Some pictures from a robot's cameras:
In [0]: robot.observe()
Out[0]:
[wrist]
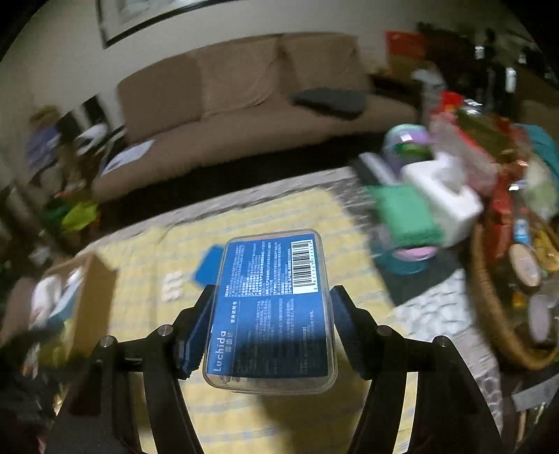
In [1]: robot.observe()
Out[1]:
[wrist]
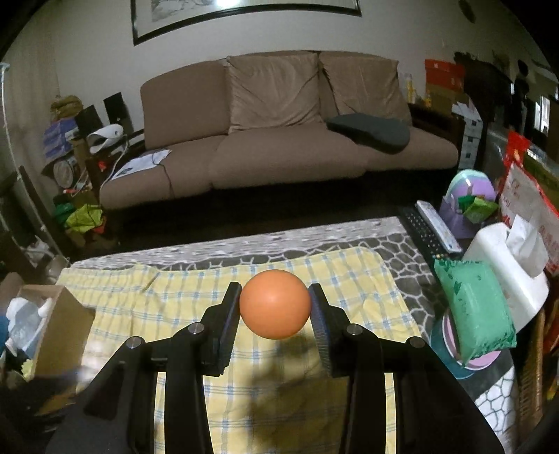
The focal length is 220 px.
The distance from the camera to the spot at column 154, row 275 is 32 cm.
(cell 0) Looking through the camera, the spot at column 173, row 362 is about 6 cm away.
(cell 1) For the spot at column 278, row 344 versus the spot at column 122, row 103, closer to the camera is the spot at column 278, row 344.
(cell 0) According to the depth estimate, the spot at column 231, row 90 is 104 cm from the camera.
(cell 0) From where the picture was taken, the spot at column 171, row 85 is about 102 cm away.
